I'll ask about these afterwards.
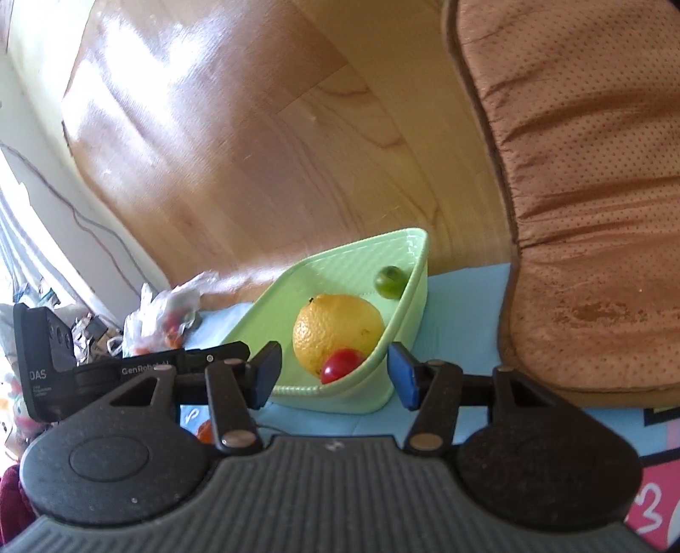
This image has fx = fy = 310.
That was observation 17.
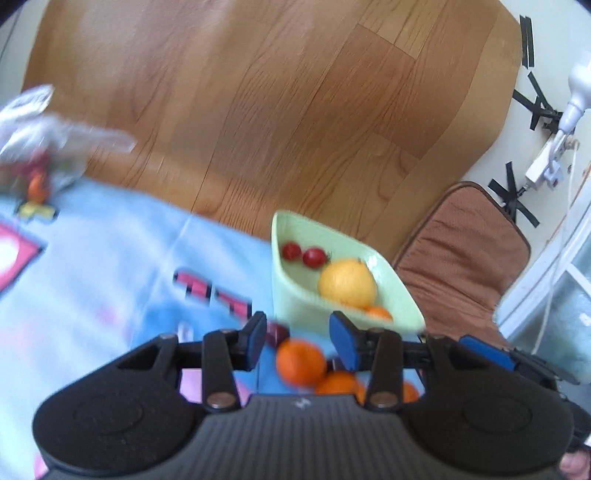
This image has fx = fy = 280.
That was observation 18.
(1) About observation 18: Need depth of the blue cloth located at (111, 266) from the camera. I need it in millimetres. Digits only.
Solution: 195
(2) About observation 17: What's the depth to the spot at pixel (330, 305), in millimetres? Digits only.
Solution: 214
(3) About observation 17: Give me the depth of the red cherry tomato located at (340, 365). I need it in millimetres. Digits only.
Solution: 175
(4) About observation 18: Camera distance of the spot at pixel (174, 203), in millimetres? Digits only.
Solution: 332
